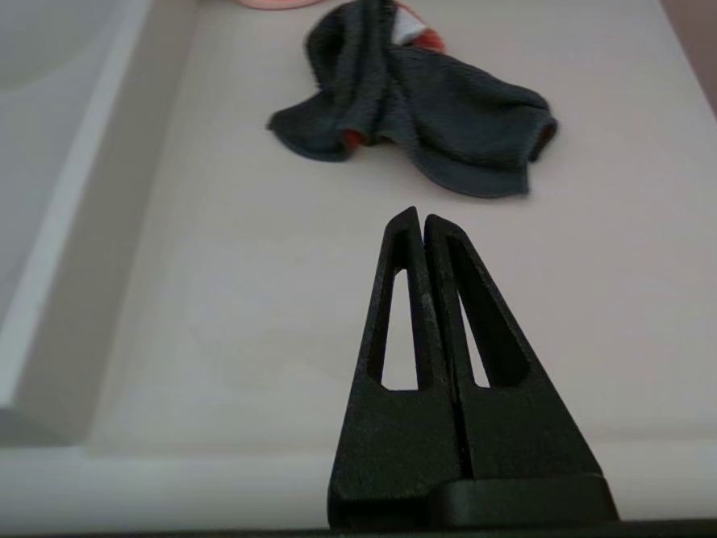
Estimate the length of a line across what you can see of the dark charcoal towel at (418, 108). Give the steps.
Real span: about 16.2 cm
Edge pixels: (308, 57), (531, 161)
Apparent span = sqrt((531 - 308)^2 + (161 - 57)^2) = 246 px
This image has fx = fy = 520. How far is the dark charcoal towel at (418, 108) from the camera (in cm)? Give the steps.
Depth = focal length * real span / apparent span = 520 * 16.2 / 246 = 34.2 cm
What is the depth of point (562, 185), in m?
0.32
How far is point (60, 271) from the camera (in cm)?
24.4
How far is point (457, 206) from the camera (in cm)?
31.7
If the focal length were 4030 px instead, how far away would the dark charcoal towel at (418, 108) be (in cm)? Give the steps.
Depth = focal length * real span / apparent span = 4030 * 16.2 / 246 = 265.4 cm
